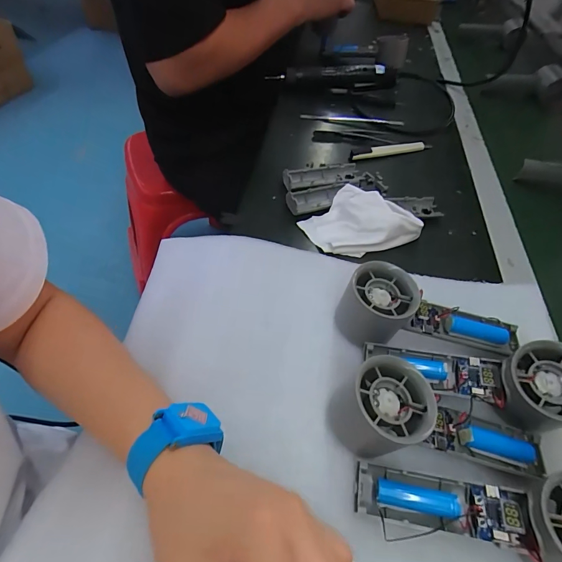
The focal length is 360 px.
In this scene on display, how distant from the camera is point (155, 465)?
0.676 ft

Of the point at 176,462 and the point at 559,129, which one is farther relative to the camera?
the point at 559,129

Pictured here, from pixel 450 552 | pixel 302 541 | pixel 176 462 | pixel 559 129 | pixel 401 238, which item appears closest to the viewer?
pixel 302 541

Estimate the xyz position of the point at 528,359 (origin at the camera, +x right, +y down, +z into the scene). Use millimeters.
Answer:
(184, 58, 277)

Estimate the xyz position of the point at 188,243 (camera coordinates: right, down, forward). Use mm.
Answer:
(-105, -44, 406)

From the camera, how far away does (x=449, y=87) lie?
27.26 inches

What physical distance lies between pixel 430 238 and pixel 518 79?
1.738 feet

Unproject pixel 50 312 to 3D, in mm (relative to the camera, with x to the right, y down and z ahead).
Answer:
(-194, 26, 302)

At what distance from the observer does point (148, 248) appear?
934mm

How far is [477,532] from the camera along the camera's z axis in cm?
23.2

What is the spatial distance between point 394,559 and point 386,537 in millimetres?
11

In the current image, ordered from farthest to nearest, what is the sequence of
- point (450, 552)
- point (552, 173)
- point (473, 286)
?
point (552, 173) → point (473, 286) → point (450, 552)

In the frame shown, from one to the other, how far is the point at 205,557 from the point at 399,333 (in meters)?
0.224

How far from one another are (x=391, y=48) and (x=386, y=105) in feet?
0.573

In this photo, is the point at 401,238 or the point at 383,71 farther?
the point at 383,71

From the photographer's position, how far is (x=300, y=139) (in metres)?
0.698

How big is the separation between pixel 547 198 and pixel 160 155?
743 mm

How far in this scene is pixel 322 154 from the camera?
0.531 meters

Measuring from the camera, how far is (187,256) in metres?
0.404

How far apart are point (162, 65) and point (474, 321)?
0.541 metres

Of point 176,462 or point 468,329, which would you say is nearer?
point 176,462

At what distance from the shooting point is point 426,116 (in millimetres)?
603

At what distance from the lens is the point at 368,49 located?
2.324 feet
